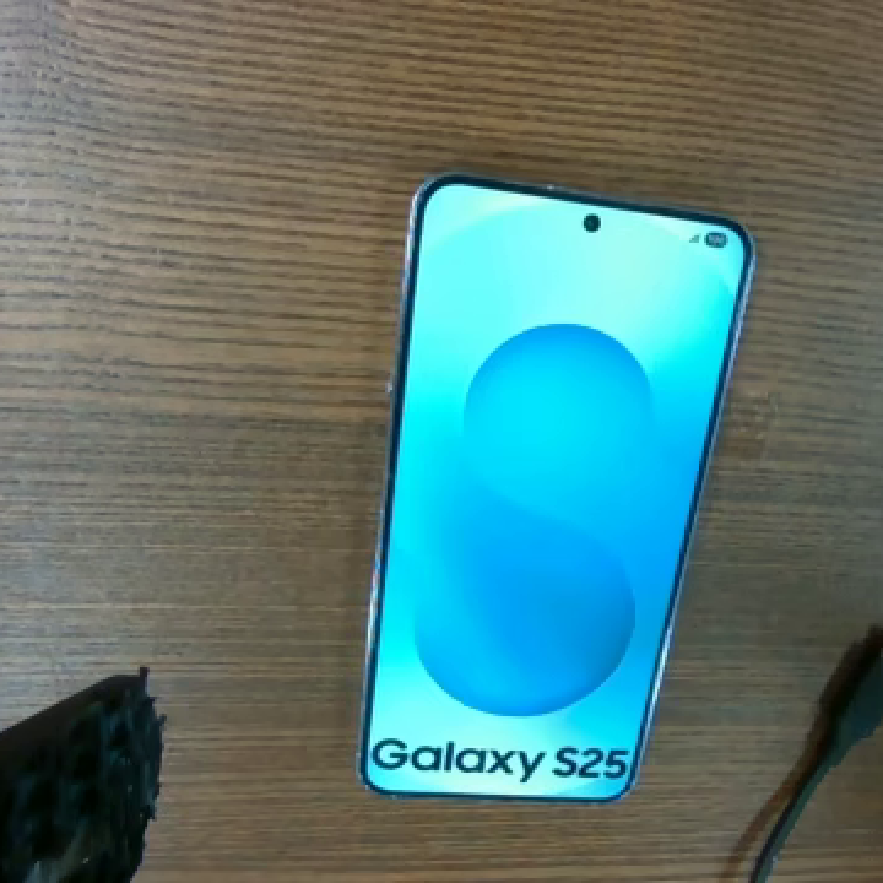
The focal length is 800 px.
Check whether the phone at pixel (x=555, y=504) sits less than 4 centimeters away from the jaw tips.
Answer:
no
